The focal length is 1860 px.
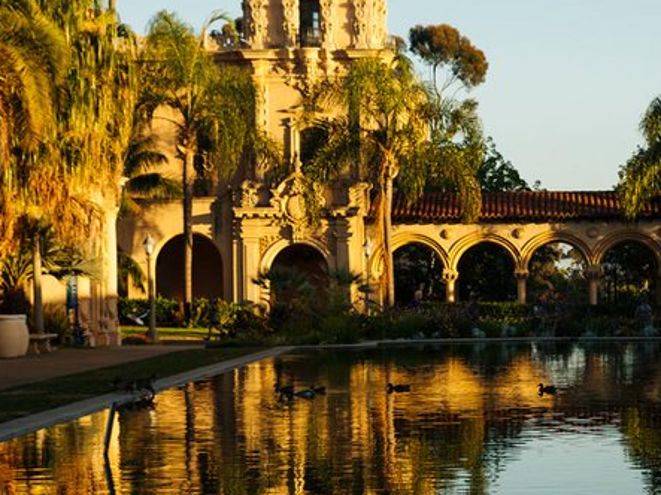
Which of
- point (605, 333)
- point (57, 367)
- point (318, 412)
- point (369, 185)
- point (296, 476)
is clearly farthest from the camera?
point (369, 185)

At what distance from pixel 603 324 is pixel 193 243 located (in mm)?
22240

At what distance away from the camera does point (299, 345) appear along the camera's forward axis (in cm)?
4903

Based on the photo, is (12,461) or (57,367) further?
(57,367)

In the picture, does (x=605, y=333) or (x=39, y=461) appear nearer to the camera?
(x=39, y=461)

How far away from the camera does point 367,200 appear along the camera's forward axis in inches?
2582

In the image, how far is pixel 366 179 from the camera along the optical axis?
6427 centimetres

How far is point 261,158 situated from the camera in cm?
6879

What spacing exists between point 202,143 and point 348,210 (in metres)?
6.43

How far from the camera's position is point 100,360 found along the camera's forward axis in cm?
3992

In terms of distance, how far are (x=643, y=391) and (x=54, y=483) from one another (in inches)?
579

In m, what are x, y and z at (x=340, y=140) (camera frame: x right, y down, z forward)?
(0.36, -3.50, 61.63)

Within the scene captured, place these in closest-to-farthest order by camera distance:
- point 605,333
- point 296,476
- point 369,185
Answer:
point 296,476 → point 605,333 → point 369,185

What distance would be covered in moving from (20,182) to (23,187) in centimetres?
18

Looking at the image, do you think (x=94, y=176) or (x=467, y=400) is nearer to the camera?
(x=467, y=400)

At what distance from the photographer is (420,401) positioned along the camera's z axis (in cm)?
2653

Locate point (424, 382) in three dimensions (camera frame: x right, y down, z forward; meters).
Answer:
(1.60, 2.31, 31.85)

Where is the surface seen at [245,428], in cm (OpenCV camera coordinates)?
(-98, 209, 2166)

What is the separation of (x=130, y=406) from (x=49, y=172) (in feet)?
53.7

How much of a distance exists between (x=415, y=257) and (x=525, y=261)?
10908 millimetres

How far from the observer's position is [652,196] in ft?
224

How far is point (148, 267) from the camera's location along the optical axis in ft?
204

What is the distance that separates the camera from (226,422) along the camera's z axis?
2267 cm
